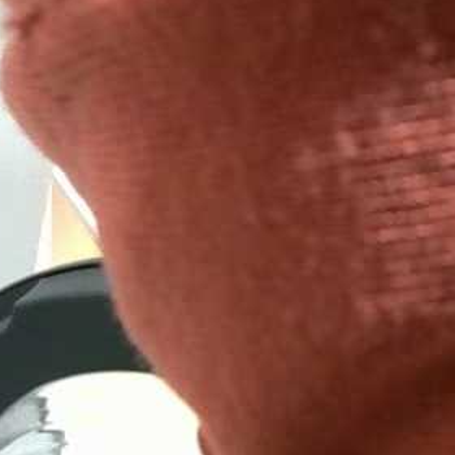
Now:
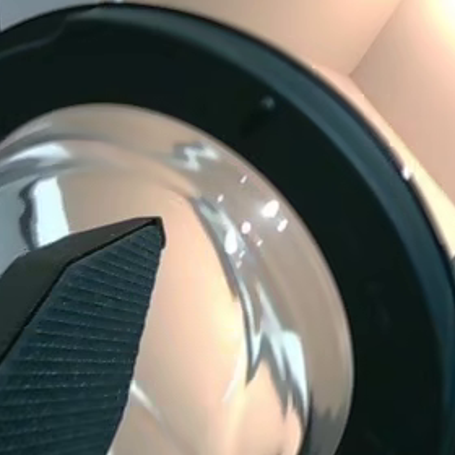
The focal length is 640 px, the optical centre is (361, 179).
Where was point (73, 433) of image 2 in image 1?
on the gripper
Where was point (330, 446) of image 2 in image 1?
out of view
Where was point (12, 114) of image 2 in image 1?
out of view
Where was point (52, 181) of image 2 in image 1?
out of view
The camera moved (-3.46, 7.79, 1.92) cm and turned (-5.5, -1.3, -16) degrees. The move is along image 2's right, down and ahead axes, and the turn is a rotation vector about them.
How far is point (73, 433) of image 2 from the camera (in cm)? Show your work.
In image 1: it moves with the camera, so can't triangulate
Estimated depth ≈ 7.9 cm
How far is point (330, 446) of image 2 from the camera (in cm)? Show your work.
In image 1: out of view, so can't triangulate
Estimated depth ≈ 37.0 cm
